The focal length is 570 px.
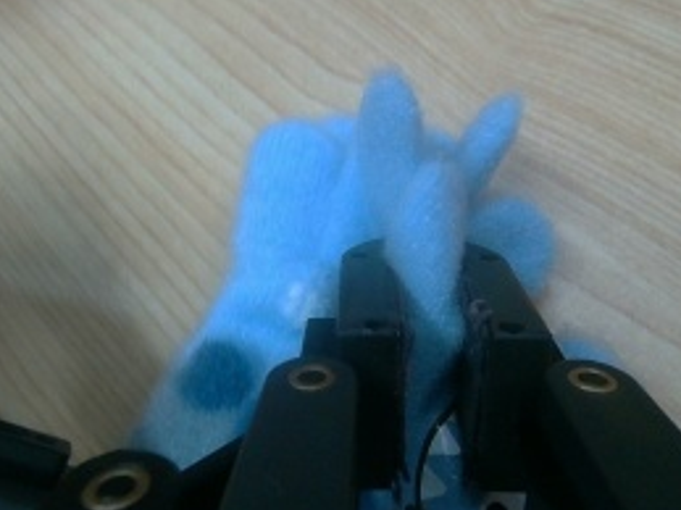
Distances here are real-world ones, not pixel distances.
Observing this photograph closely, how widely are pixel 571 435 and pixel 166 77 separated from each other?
14.8 centimetres

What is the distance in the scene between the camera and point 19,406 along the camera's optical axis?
12.6 centimetres

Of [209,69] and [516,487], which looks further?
[209,69]

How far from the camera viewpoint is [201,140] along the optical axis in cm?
15.3

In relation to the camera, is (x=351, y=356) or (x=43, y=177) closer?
(x=351, y=356)

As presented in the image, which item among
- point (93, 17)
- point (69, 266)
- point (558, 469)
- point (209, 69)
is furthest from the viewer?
point (93, 17)

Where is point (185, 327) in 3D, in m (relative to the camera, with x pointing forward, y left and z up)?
(0.127, 0.034, -0.016)

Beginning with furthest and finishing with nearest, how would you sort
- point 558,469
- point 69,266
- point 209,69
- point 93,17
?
point 93,17, point 209,69, point 69,266, point 558,469

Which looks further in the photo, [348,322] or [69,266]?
[69,266]

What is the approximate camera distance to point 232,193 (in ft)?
0.47

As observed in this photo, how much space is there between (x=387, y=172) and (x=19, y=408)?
9.7cm

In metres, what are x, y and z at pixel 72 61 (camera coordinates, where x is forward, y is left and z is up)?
(0.179, 0.082, 0.059)

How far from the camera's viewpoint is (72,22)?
188mm

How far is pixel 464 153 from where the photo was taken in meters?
0.10

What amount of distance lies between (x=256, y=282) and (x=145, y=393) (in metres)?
0.04

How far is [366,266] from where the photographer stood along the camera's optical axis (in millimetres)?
91

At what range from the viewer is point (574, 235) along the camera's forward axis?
12.0cm

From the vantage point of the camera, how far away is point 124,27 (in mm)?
182

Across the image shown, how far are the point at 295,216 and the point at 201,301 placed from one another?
0.128ft

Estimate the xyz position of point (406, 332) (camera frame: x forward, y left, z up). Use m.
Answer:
(0.081, -0.009, -0.011)

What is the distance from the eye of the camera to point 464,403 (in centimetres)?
8.0

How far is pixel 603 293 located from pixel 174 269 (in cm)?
9.4
